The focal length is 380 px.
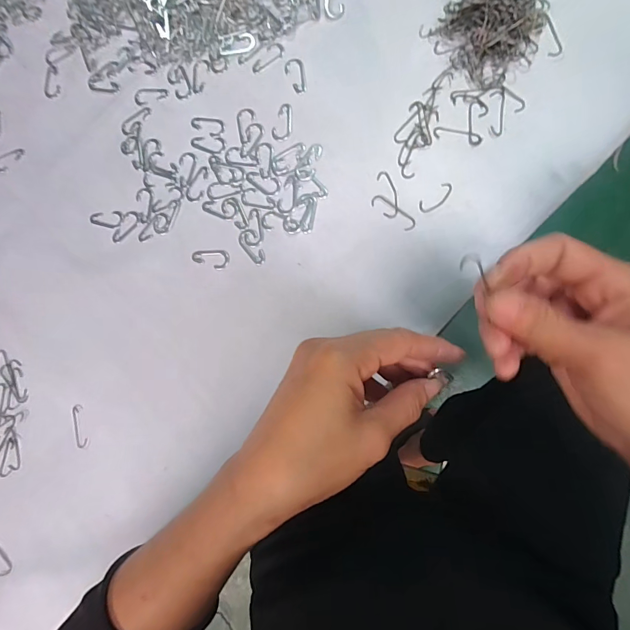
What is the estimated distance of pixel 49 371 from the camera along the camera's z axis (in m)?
0.38

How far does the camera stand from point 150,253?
0.37 metres

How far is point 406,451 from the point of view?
30.27 inches

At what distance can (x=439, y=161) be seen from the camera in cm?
33.9

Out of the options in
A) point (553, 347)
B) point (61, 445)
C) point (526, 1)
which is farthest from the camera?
point (61, 445)

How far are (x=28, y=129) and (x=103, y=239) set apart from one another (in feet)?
0.54

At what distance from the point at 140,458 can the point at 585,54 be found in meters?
0.54

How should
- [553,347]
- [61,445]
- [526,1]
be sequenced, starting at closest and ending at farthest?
1. [553,347]
2. [526,1]
3. [61,445]

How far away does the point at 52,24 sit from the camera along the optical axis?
0.42 meters

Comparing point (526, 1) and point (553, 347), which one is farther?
point (526, 1)

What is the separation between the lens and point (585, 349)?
16.5 centimetres

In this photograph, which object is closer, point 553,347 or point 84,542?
point 553,347

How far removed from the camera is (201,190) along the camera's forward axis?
372 mm

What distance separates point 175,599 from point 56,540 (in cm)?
25.4

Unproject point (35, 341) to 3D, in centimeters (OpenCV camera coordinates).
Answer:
(-28.1, 2.7, 38.3)

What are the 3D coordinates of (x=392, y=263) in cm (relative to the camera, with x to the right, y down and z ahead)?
(6.8, -4.5, 33.4)

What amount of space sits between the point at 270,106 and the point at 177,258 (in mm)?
172

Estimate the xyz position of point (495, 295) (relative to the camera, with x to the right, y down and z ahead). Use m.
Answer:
(0.086, -0.009, 0.182)

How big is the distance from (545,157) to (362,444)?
297 millimetres

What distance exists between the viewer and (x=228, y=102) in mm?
377

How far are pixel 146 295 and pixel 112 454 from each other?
155 mm

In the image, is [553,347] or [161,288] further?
[161,288]

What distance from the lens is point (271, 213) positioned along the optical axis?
357 mm
